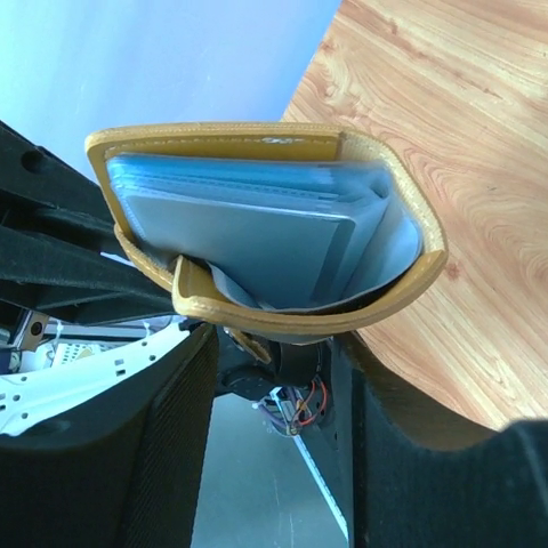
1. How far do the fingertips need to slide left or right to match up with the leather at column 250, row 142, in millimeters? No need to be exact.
left: 4
